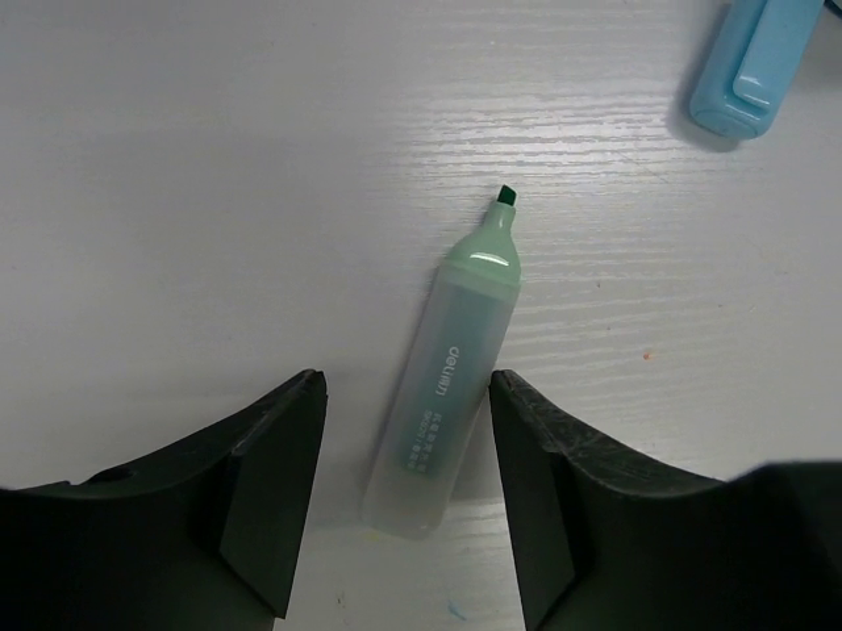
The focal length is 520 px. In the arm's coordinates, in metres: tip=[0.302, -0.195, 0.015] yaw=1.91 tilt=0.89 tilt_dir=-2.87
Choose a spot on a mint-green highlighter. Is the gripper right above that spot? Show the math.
Mint-green highlighter: at (454, 368)
Spot straight below the gripper: (404, 379)
Offset right in the image ≈ 0.014 m
Offset up in the image ≈ 0.004 m
Image right, in the arm's axes = (cos(yaw), sin(yaw)) = (cos(1.91), sin(1.91)) = (-0.333, 0.943)
Image up, in the arm's axes = (-sin(yaw), cos(yaw)) = (-0.943, -0.333)
Move = offset right × image right + offset up × image up = 0.014 × (-0.333, 0.943) + 0.004 × (-0.943, -0.333) = (-0.008, 0.012) m
New position = tip + move = (0.302, -0.195) + (-0.008, 0.012) = (0.294, -0.183) m
Length of the move = √((-0.008)² + 0.012²) = 0.014 m
Lined up (within 0.02 m)? 0.014 < 0.02, so yes
